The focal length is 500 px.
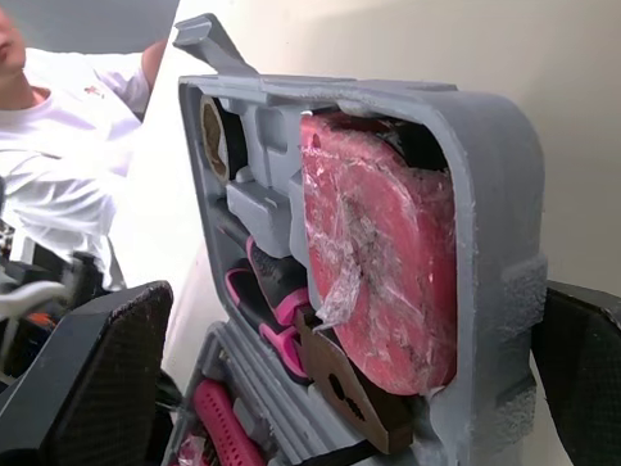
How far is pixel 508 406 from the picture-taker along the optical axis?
8.8 cm

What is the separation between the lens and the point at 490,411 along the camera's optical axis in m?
0.086

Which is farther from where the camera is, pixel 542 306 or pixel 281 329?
pixel 281 329

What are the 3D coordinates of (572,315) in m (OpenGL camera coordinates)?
(0.040, -0.013, -0.077)

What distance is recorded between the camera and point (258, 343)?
0.719ft

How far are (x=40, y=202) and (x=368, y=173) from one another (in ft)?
3.120

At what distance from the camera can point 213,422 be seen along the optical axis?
262 mm

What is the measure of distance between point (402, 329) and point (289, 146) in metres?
0.085

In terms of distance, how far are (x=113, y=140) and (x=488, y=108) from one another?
97.6cm

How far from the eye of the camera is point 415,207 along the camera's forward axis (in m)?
0.081

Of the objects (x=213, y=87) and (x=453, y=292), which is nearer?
(x=453, y=292)

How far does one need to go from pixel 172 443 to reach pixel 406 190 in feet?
0.881

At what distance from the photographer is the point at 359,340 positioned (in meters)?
0.111

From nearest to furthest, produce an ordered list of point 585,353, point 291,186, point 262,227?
1. point 585,353
2. point 291,186
3. point 262,227

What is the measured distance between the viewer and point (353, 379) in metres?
0.129

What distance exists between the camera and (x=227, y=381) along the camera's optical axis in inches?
10.79

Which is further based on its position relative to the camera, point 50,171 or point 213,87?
point 50,171

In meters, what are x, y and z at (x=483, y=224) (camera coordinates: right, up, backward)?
(0.025, 0.001, -0.073)

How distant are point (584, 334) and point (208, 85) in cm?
14.4

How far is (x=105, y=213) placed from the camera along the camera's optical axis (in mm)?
931

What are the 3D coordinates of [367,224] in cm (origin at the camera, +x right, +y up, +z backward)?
(1.1, 0.2, -9.6)

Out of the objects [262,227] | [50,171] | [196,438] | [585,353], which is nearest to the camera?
[585,353]

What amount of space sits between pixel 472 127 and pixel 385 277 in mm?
34
